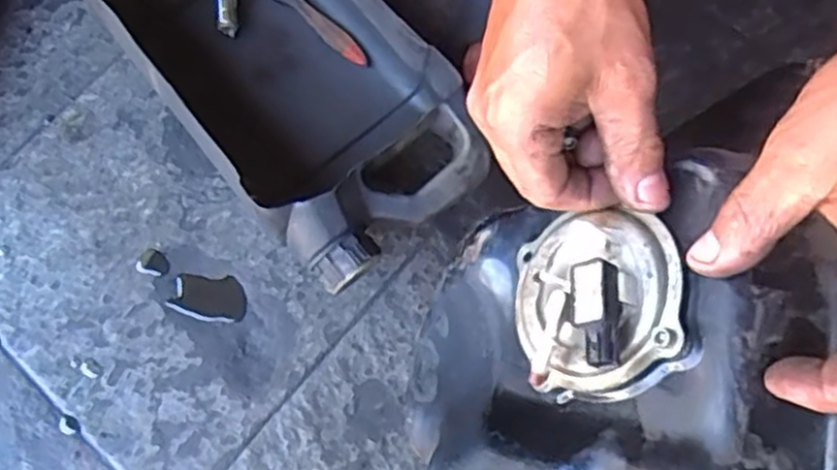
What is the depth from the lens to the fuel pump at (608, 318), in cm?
32.8
